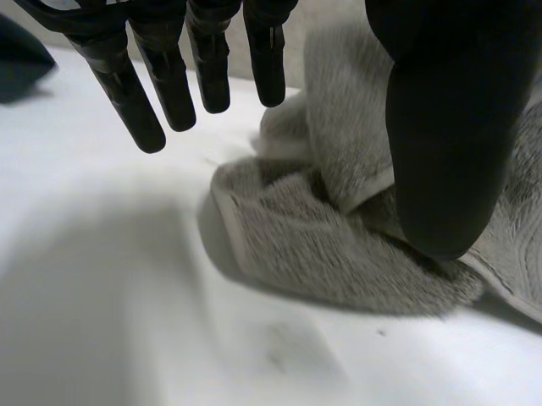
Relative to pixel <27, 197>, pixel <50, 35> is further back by 375 millimetres.
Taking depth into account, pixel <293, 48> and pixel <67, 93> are 547 millimetres apart.
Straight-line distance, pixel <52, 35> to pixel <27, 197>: 533 millimetres.
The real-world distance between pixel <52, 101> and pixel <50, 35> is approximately 368 millimetres.
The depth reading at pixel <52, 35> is 579 millimetres.
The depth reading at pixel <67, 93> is 351 millimetres.
